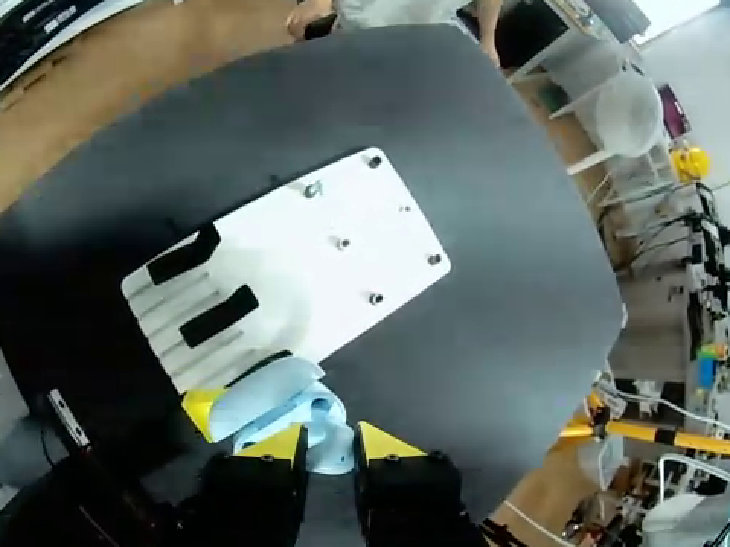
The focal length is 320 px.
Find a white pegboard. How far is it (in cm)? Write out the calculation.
Location: (331, 252)
Opposite edges: (244, 207), (330, 354)
Size in the image = √((330 − 244)² + (354 − 207)²) = 170 px
True size ≈ 15.9 cm
Distance from the camera = focal length × true size ÷ size in the image = 320 × 15.9 ÷ 170 = 29.9 cm
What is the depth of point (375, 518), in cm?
6.7
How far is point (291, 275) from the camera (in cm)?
28.8
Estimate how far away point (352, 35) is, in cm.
33.9
